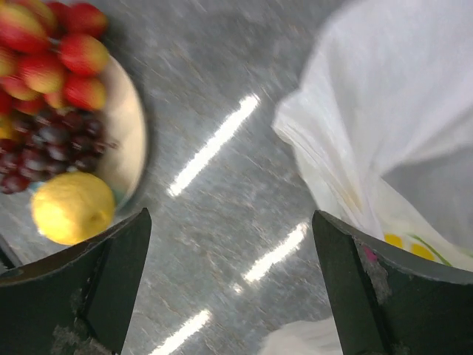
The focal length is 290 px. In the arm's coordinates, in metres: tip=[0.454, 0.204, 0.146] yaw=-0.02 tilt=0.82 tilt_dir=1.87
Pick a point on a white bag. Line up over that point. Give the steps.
White bag: at (380, 112)
Where the gripper would land: (277, 187)
Offset right in the picture ~ 0.083 m
Offset up in the picture ~ 0.064 m
Picture right, in the arm's axes = (cos(yaw), sin(yaw)) = (cos(-0.02), sin(-0.02)) = (1.000, -0.020)
Picture up, in the arm's axes = (-sin(yaw), cos(yaw)) = (0.020, 1.000)
Move = offset right * picture right + offset up * picture up = 0.083 * (1.000, -0.020) + 0.064 * (0.020, 1.000) = (0.084, 0.062) m
Target = tip + move = (0.454, 0.204) + (0.084, 0.062) = (0.538, 0.266) m
Length of the move = sqrt(0.084**2 + 0.062**2) = 0.104 m
Lined up before moving (within 0.02 m)? 0.104 >= 0.02, so no
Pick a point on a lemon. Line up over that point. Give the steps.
Lemon: at (72, 207)
Where the gripper would land: (277, 187)
Offset right in the picture ~ -0.179 m
Offset up in the picture ~ -0.017 m
Picture right, in the arm's axes = (cos(yaw), sin(yaw)) = (cos(-0.02), sin(-0.02)) = (1.000, -0.020)
Picture up, in the arm's axes = (-sin(yaw), cos(yaw)) = (0.020, 1.000)
Move = offset right * picture right + offset up * picture up = -0.179 * (1.000, -0.020) + (-0.017) * (0.020, 1.000) = (-0.179, -0.013) m
Target = tip + move = (0.454, 0.204) + (-0.179, -0.013) = (0.275, 0.191) m
Length of the move = sqrt((-0.179)**2 + (-0.013)**2) = 0.179 m
Lined up before moving (within 0.02 m)? 0.179 >= 0.02, so no
